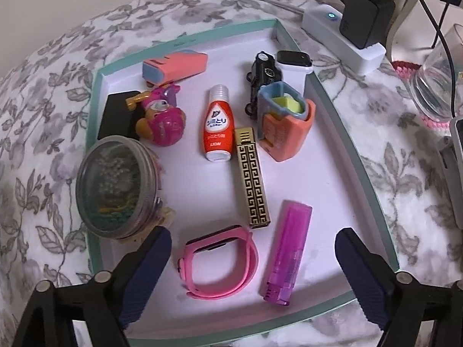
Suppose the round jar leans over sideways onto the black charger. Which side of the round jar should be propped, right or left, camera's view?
Right.

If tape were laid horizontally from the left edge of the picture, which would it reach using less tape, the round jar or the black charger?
The round jar.

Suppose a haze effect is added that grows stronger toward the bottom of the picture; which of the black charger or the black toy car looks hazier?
The black toy car.

